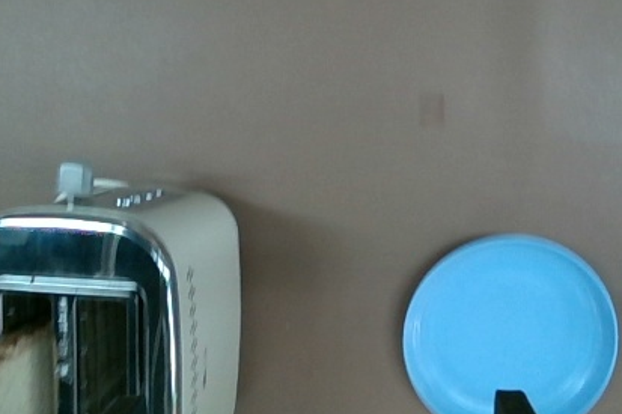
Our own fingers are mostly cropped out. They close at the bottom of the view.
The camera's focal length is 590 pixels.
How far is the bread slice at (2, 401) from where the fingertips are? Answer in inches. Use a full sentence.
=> The gap from the gripper tips to the bread slice at (2, 401) is around 12.4 inches.
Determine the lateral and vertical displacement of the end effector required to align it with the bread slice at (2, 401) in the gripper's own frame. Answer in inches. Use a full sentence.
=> Aligning the claw with the bread slice at (2, 401) in the gripper's frame takes 8.8 inches left and 3.8 inches down.
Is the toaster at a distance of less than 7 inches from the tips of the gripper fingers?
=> nope
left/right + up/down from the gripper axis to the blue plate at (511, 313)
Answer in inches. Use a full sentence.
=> The in-plane displacement from the gripper axis to the blue plate at (511, 313) amounts to 5.9 inches right and 3.7 inches down.
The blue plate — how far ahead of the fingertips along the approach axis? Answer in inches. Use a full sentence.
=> The approach-axis offset between the TCP and the blue plate is 15.1 inches.
